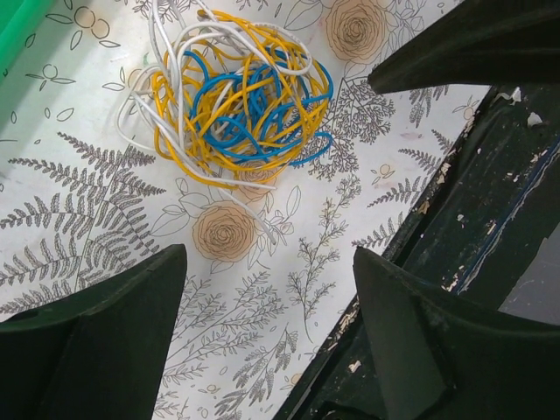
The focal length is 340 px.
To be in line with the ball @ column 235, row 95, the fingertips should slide 1.7 centimetres to the left.
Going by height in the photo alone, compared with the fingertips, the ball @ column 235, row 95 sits higher.
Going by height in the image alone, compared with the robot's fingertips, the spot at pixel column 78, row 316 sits lower.
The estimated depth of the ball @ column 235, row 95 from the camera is 16.5 centimetres.
